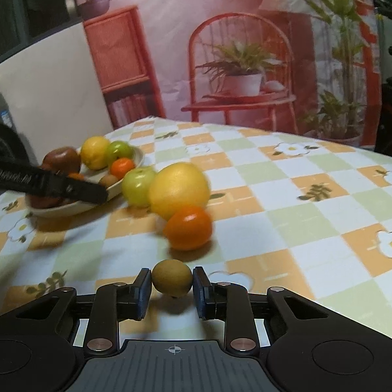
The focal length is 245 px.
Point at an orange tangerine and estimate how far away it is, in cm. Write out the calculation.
Location: (189, 228)
Edges: (168, 240), (211, 217)
Size in the image = √((211 - 168)² + (240 - 217)²) = 49 px
Physical size ≈ 4.0 cm
Depth = focal length × physical size / size in the image = 245 × 4.0 / 49 = 20.0 cm
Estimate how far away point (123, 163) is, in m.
0.327
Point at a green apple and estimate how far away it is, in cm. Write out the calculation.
Location: (138, 187)
Edges: (132, 206), (142, 166)
Size in the image = √((142 - 132)² + (206 - 166)²) = 41 px
Physical size ≈ 4.6 cm
Depth = focal length × physical size / size in the image = 245 × 4.6 / 41 = 27.5 cm
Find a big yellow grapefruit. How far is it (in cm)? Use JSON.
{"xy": [179, 190], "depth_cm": 21.7}
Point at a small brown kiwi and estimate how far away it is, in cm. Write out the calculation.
Location: (172, 276)
Edges: (172, 259), (172, 297)
Size in the image = 297 - 259 = 38 px
Physical size ≈ 2.2 cm
Depth = focal length × physical size / size in the image = 245 × 2.2 / 38 = 14.2 cm
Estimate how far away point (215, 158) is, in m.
0.356
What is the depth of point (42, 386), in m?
0.038
